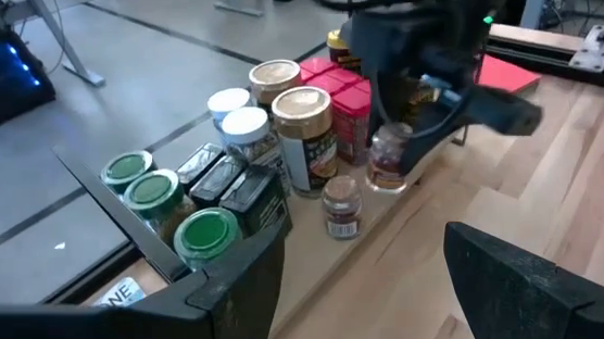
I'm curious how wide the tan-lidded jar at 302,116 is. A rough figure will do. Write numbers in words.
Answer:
five centimetres
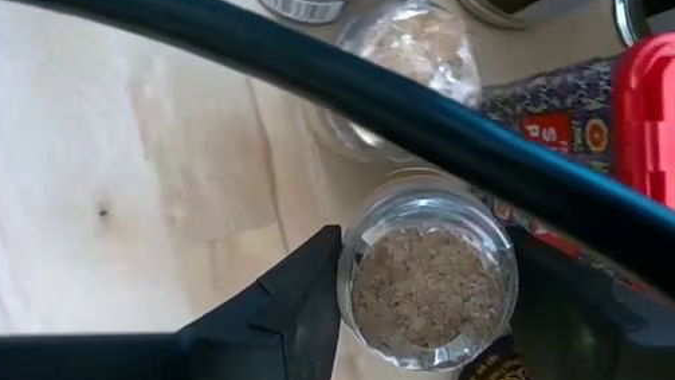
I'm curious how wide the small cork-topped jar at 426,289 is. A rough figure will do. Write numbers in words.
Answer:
four centimetres
